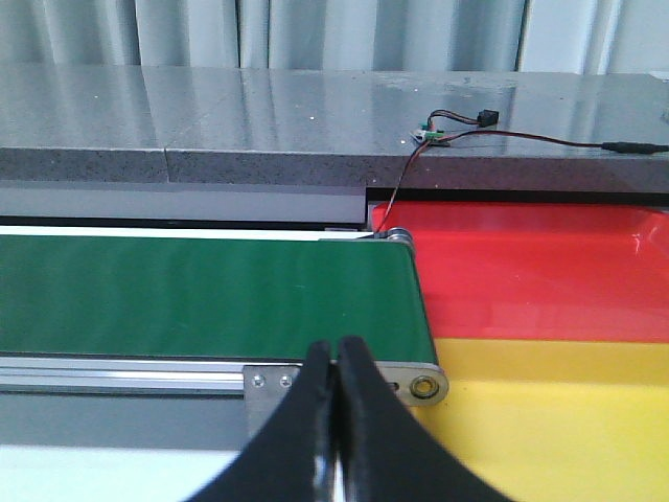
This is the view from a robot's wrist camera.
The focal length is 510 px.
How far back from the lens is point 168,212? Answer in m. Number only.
0.615
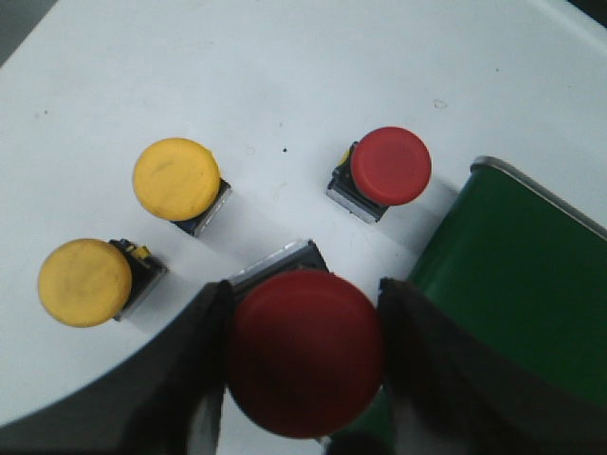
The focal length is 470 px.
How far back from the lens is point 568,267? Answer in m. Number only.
0.229
